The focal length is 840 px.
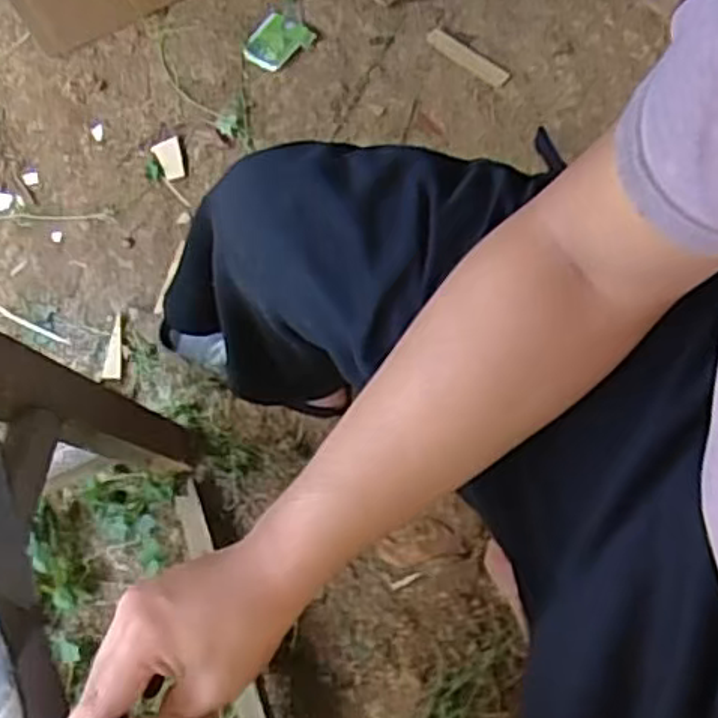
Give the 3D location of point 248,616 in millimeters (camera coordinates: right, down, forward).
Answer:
(-61, 141, 475)

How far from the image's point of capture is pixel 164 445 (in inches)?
37.90

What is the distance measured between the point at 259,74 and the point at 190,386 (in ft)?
1.468

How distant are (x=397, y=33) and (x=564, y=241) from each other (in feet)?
2.776

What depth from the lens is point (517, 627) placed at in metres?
1.040

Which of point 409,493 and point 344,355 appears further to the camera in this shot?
point 344,355

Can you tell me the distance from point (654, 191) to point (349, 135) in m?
0.829

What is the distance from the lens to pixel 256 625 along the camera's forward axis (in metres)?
0.476

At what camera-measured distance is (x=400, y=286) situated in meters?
0.544

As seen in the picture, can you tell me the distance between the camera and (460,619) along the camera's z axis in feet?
3.412

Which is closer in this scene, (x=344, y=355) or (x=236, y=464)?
(x=344, y=355)

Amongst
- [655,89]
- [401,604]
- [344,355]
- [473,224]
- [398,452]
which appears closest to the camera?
[655,89]

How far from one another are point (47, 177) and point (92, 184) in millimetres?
68

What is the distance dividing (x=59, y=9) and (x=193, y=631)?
970 millimetres

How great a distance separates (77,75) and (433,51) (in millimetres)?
516

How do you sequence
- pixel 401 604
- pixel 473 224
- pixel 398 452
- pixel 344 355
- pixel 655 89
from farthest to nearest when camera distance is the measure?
1. pixel 401 604
2. pixel 344 355
3. pixel 473 224
4. pixel 398 452
5. pixel 655 89

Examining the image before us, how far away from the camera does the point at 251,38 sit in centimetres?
117.4

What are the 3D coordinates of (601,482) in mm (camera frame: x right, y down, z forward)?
(140, 70, 502)

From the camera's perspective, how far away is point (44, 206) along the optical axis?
1155mm

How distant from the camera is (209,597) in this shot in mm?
475

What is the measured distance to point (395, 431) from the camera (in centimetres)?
47.3

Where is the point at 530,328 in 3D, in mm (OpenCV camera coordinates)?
(93, -17, 461)
